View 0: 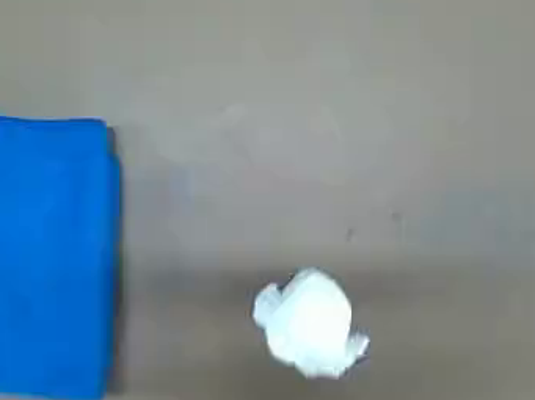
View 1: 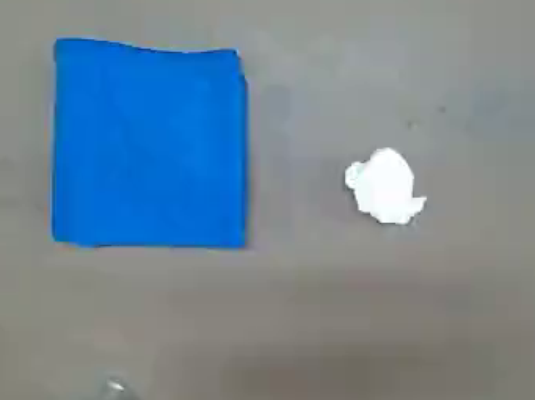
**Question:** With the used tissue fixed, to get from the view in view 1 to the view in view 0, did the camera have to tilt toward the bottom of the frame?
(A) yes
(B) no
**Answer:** (B) no

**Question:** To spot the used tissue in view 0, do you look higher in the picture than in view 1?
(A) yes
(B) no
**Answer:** (B) no

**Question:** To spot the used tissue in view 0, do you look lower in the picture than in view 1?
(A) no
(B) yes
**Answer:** (B) yes

